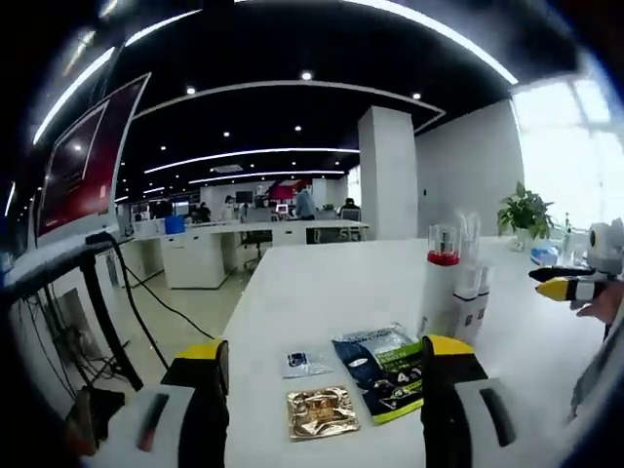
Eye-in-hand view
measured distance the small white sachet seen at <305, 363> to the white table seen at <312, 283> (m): 0.29
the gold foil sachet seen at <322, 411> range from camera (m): 0.15
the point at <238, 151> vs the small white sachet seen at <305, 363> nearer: small white sachet seen at <305, 363>
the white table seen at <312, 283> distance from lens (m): 0.50
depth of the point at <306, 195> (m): 3.77
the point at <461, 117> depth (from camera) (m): 2.02
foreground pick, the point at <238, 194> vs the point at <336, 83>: point at <336, 83>
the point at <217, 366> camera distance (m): 0.07
